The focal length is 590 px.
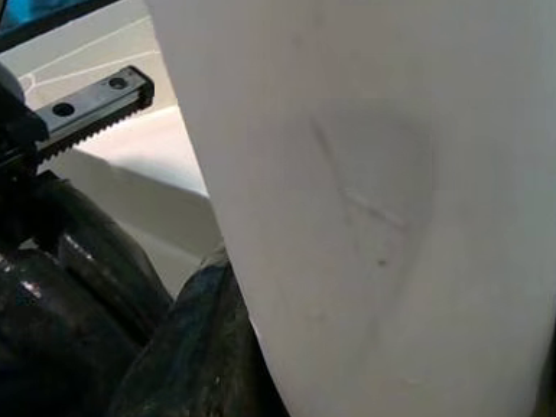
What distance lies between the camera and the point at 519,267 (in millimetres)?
57

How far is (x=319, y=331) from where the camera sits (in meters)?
0.059

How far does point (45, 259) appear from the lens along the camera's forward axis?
0.130 m

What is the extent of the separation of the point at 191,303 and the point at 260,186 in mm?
19

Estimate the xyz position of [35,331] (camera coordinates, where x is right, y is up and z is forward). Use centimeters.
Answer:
(-4.6, -2.3, 12.0)

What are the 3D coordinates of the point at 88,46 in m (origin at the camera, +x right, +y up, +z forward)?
(-0.125, 0.108, 0.396)

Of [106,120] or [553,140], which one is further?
[106,120]

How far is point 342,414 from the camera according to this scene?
6.3 cm

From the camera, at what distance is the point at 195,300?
0.221 ft

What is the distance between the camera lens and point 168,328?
0.066 m

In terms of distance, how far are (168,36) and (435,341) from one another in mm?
39

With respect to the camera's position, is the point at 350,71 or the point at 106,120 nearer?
the point at 350,71

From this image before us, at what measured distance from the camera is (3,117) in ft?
0.468

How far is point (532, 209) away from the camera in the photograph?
55 millimetres

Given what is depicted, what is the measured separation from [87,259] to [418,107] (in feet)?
0.335

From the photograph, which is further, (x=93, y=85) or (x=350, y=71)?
(x=93, y=85)

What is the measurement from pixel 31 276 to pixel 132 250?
27 mm

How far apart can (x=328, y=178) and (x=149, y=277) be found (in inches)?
3.93

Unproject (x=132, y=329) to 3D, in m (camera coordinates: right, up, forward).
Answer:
(-0.030, -0.025, 0.128)

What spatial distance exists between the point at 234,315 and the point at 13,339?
0.073 m

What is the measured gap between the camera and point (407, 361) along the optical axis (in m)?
0.058
